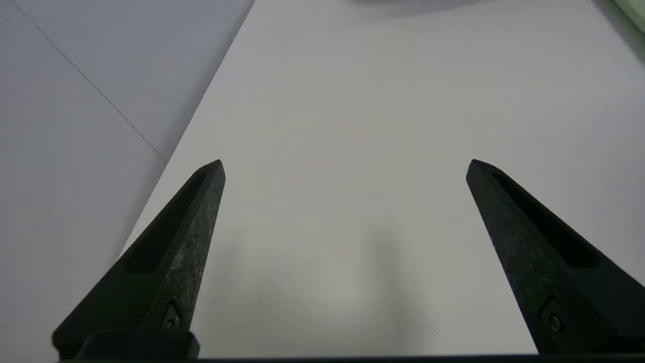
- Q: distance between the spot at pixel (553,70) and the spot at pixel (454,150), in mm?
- 116 millimeters
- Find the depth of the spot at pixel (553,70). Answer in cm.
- 26.6 centimeters
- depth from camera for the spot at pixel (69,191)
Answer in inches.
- 9.9 inches
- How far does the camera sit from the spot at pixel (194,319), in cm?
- 22.0 centimeters
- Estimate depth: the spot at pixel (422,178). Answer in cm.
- 23.8 centimeters
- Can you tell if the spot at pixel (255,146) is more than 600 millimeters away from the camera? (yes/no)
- No
